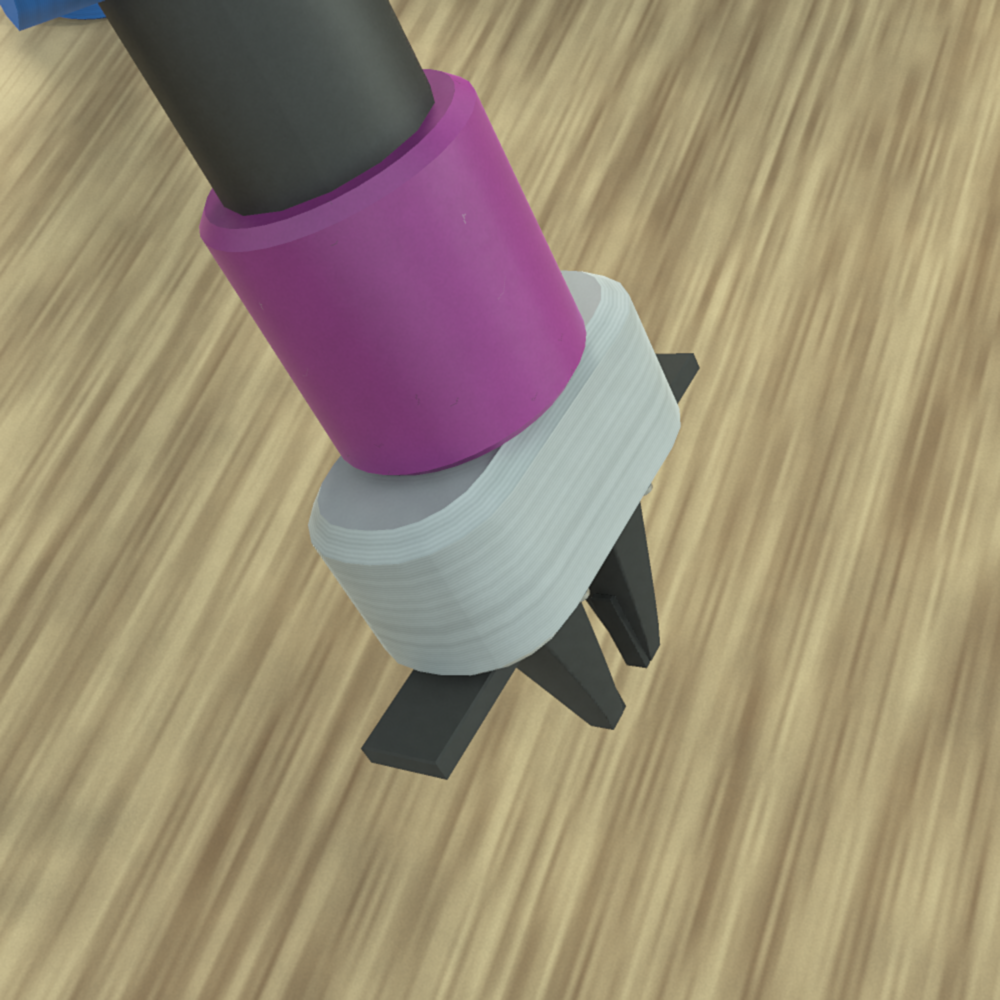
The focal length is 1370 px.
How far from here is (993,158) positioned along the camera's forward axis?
55.8 cm

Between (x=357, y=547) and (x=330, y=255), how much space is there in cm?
6.2

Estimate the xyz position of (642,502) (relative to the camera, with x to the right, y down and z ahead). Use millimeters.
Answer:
(50, 1, 480)

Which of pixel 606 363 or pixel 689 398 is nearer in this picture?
pixel 606 363

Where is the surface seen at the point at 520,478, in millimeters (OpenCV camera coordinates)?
(4, -4, 276)

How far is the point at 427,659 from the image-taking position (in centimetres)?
29.4

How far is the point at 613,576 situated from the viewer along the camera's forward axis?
0.341 m

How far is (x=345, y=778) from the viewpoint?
0.432m

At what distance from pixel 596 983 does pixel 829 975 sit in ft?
0.225

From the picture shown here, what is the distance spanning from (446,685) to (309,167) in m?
0.116

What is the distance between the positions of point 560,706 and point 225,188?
0.779 ft

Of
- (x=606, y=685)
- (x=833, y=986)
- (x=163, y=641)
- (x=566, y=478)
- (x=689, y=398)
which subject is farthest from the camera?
(x=689, y=398)

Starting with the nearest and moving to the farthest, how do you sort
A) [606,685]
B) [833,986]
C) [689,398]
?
1. [606,685]
2. [833,986]
3. [689,398]

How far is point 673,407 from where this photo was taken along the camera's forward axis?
1.063 ft

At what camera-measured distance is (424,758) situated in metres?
0.286

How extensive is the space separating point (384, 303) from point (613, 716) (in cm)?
13.9

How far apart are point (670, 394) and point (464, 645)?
0.083m

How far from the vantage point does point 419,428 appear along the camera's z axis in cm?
27.1

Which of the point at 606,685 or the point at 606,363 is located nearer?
the point at 606,363

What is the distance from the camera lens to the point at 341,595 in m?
0.463

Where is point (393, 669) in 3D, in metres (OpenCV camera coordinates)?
(-0.035, 0.056, 0.450)

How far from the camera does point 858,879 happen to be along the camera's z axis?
41.7 cm
